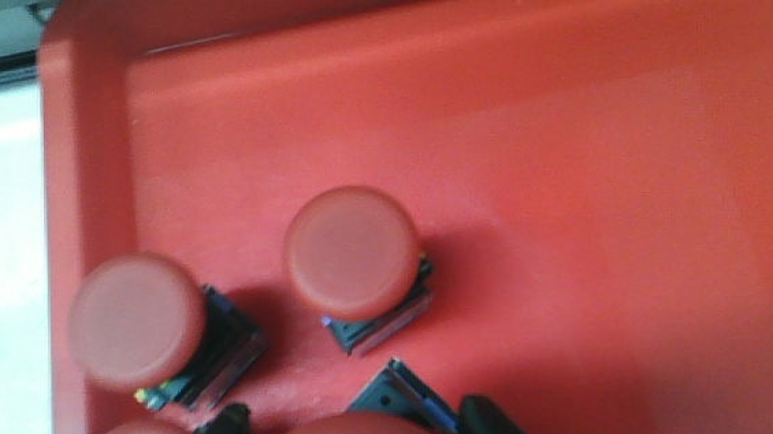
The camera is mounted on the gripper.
Which sits closer to the camera, the red tray or the red button near (350,240), in this frame?
=> the red button
Grasp planning: width of the red button near (350,240)?
=> 36 mm
